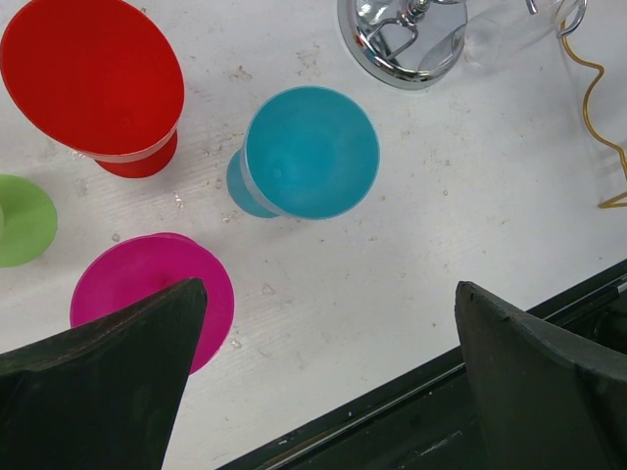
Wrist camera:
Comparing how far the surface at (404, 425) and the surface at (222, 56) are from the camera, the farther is the surface at (404, 425).
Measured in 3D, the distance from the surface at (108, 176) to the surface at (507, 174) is 16.9 inches.
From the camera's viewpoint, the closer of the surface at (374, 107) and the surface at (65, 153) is the surface at (65, 153).
